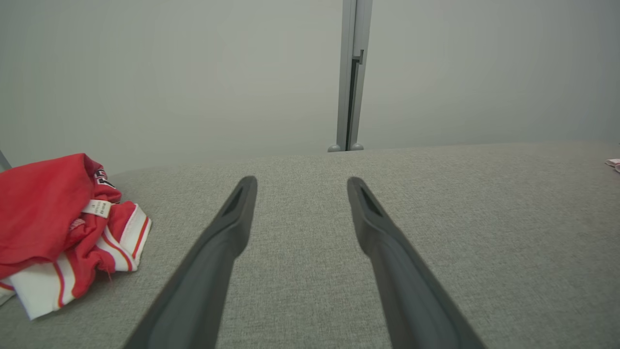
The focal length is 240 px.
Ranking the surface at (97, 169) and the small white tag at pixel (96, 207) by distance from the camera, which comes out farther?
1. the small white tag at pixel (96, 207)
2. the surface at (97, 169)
2.
